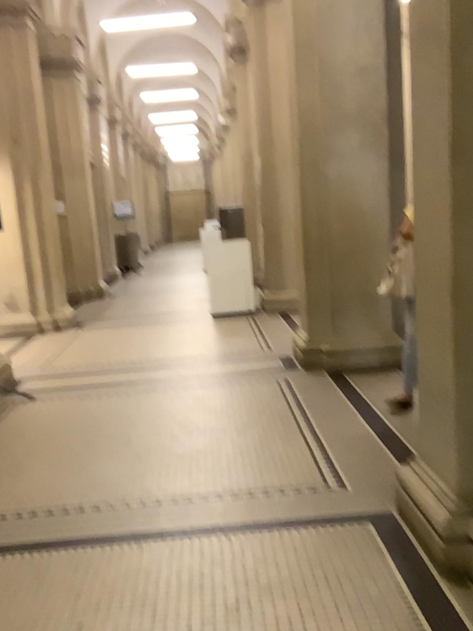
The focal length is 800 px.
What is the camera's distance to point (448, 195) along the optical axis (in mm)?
3016

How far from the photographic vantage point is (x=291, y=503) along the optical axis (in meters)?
3.91

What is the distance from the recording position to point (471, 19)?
2.82 metres

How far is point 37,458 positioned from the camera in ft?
16.0

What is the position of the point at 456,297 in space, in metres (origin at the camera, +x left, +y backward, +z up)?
(-0.81, -3.02, 0.07)

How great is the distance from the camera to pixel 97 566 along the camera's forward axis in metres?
3.32

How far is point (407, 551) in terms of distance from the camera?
3.30 m

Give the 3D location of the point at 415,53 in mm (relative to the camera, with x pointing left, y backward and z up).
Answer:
(-694, -3240, 1015)

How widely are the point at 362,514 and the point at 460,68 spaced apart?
196cm

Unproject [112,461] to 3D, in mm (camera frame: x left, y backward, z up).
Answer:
(748, -4736, -878)

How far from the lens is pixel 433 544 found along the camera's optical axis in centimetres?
322

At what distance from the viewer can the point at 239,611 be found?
2.86 metres

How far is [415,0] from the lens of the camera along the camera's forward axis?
314cm
